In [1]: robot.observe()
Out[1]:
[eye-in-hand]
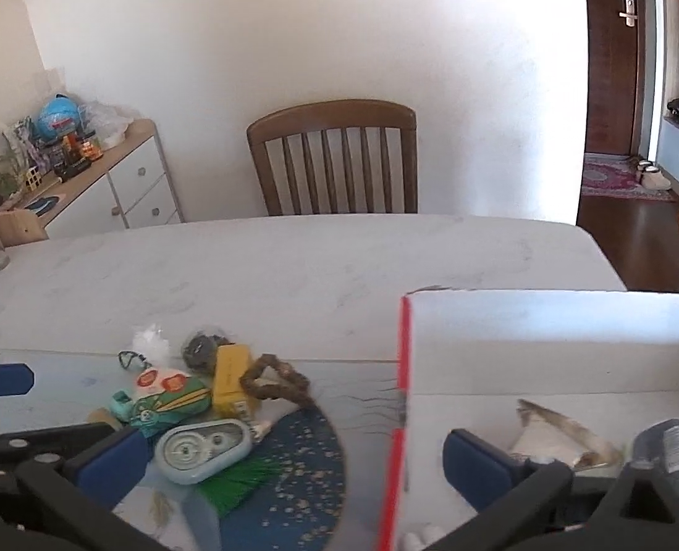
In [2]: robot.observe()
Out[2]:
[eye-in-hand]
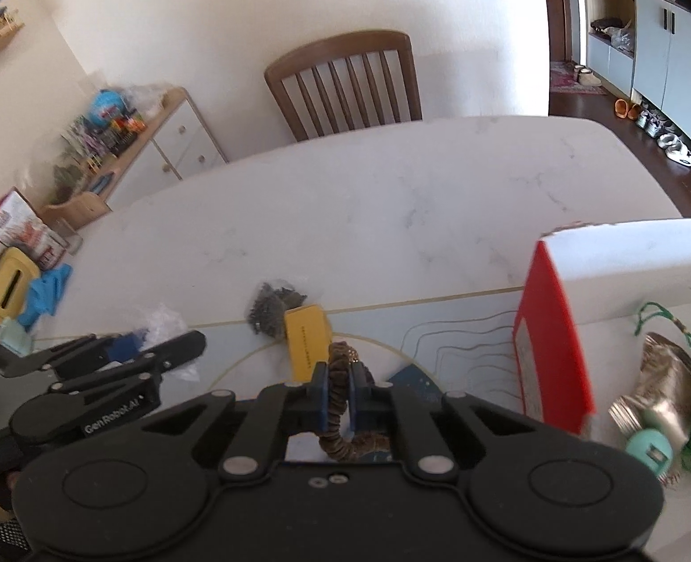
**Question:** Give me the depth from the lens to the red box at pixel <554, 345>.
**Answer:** Approx. 140 millimeters

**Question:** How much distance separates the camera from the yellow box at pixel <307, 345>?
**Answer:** Approx. 240 millimeters

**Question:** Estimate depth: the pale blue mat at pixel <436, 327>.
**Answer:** Approx. 254 millimeters

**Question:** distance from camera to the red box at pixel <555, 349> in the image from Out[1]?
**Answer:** Approx. 341 millimeters

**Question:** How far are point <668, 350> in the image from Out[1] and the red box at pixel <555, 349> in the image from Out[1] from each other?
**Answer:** Approx. 112 millimeters

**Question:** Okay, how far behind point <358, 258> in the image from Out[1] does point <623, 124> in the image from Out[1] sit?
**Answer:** Approx. 1948 millimeters

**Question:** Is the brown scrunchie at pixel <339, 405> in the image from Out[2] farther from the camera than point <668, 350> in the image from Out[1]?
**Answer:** No

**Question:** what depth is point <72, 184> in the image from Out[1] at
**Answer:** Approx. 990 millimeters

